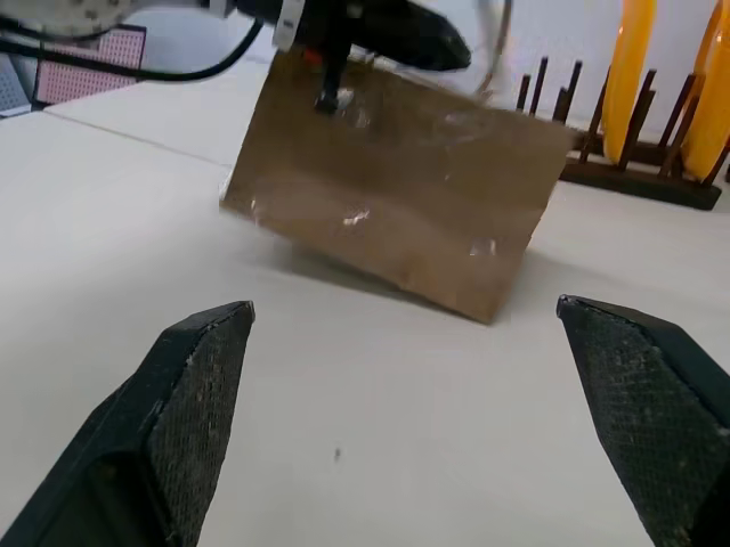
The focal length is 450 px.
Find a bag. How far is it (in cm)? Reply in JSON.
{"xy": [399, 194], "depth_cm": 27.9}
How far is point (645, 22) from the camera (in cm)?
36.7
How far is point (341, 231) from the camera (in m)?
0.285
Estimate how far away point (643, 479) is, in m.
0.072
